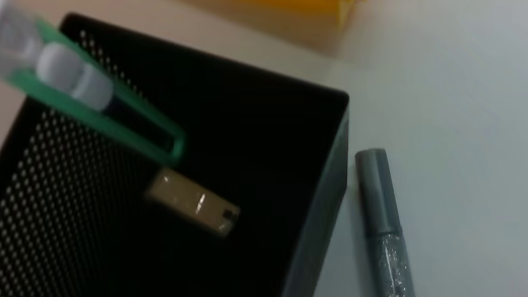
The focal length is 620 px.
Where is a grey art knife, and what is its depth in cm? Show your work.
Location: (390, 256)
Opposite edges: (371, 268), (408, 261)
Span in pixels = sqrt((408 - 371)^2 + (268 - 261)^2) = 38 px
Actual span: about 1.4 cm
Distance from the camera = focal length * actual span / span in pixels = 620 * 1.4 / 38 = 22.8 cm
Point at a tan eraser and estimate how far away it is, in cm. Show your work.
Location: (193, 200)
Opposite edges: (153, 181), (234, 223)
Span in pixels = sqrt((234 - 153)^2 + (223 - 181)^2) = 91 px
Actual span: about 3.2 cm
Distance from the camera = focal length * actual span / span in pixels = 620 * 3.2 / 91 = 21.8 cm
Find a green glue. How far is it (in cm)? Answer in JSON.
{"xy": [89, 98], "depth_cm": 16.6}
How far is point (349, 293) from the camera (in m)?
0.23
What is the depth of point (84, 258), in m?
0.21
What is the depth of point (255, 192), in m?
0.24
